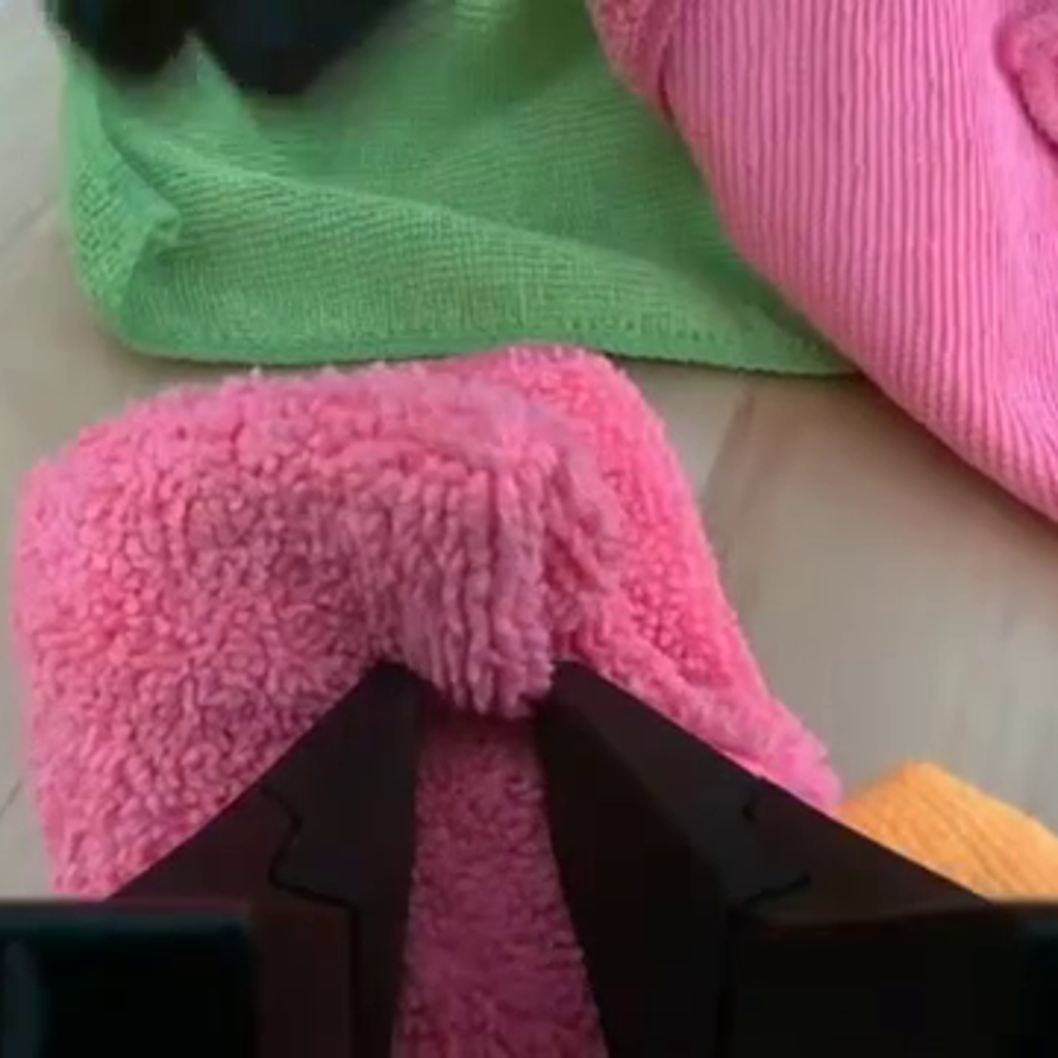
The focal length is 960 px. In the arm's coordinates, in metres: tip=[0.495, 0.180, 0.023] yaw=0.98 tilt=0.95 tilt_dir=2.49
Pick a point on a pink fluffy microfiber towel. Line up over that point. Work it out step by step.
Pink fluffy microfiber towel: at (354, 559)
Going straight down, the gripper lands at: (493, 695)
Error right in the image: about -0.017 m
Error up in the image: about 0.009 m
Image right, in the arm's axes = (cos(yaw), sin(yaw)) = (cos(0.98), sin(0.98)) = (0.557, 0.830)
Image up, in the arm's axes = (-sin(yaw), cos(yaw)) = (-0.830, 0.557)
Move = error right * image right + error up * image up = -0.017 * (0.557, 0.830) + 0.009 * (-0.830, 0.557) = (-0.017, -0.009) m
Goal = tip + move = (0.495, 0.180) + (-0.017, -0.009) = (0.478, 0.171) m
Distance to move = sqrt((-0.017)^2 + (-0.009)^2) = 0.019 m
Lined up before moving (within 0.02 m)? 0.019 < 0.02, so yes
